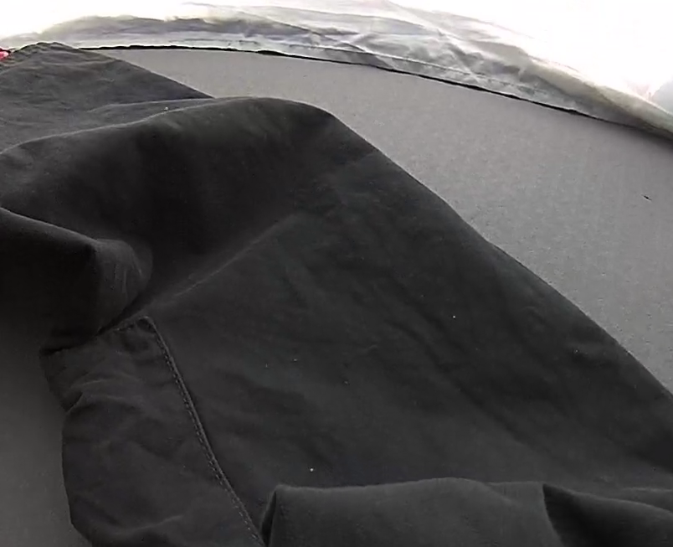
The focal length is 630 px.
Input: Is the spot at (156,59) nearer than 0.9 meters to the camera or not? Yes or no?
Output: yes
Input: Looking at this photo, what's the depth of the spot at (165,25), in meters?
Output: The spot at (165,25) appears at a camera distance of 0.521 meters.
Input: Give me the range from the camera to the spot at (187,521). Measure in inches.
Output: Measured from the camera, the spot at (187,521) is 7.9 inches away.
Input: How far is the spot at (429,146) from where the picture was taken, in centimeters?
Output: The distance from the camera to the spot at (429,146) is 39.8 centimeters.
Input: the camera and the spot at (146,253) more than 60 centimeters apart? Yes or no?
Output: no
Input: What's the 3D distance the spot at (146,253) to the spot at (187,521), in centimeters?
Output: Straight-line distance, the spot at (146,253) to the spot at (187,521): 14.4 centimeters.
